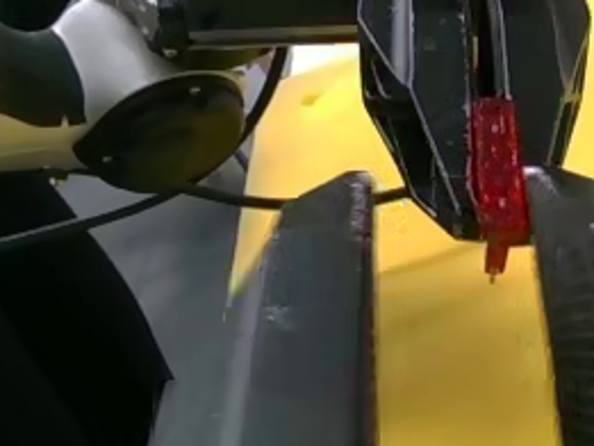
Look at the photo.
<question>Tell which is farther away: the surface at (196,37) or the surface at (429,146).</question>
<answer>Looks like the surface at (196,37).</answer>
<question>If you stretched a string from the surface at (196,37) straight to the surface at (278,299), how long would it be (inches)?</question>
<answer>About 4 in apart.</answer>
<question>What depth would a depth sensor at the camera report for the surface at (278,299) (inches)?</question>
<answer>Roughly 3 in from the viewpoint.</answer>
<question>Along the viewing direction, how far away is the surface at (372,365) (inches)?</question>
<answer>Maybe 3 in.</answer>
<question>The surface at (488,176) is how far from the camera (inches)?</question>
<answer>4 in, roughly.</answer>
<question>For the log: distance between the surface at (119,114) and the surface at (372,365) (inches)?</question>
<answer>Just about 11 in.</answer>
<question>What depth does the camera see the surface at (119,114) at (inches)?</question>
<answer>Roughly 13 in.</answer>
